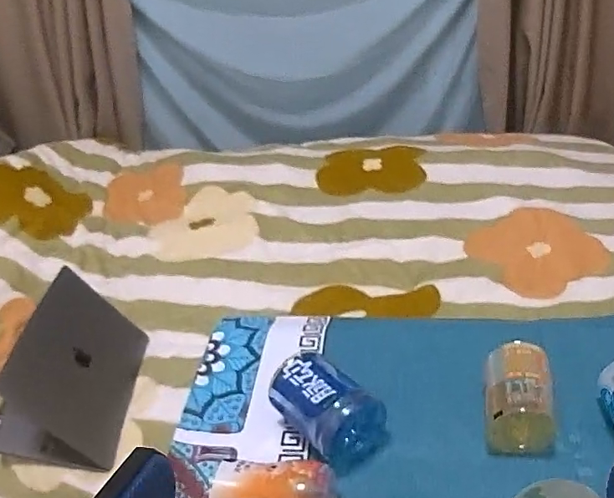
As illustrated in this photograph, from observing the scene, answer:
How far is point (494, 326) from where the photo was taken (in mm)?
518

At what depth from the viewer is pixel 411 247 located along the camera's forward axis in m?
0.972

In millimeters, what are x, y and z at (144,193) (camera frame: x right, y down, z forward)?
(-418, -147, 1276)

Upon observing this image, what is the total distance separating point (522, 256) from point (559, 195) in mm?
266

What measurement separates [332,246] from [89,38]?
3.398 ft

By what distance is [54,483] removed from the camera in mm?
629

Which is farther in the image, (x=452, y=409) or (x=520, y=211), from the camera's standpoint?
(x=520, y=211)

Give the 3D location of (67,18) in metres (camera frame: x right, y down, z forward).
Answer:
(-0.728, -0.689, 1.308)

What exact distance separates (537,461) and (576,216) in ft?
2.536

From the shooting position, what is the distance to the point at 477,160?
47.69 inches

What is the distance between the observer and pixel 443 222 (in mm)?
1020

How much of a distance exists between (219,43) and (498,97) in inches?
34.76

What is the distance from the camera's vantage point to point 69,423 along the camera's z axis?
63.9 centimetres

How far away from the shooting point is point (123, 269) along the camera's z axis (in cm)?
104.8

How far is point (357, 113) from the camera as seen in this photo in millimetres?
1643

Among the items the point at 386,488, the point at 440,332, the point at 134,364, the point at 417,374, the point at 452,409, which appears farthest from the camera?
the point at 134,364

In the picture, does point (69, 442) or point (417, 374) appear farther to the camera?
point (69, 442)
